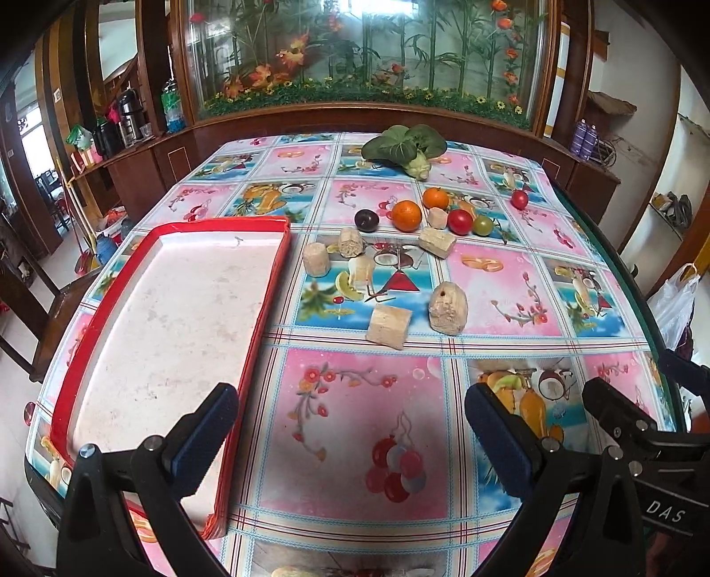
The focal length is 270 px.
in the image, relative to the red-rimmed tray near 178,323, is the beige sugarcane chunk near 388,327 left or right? right
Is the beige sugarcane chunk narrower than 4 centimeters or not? yes
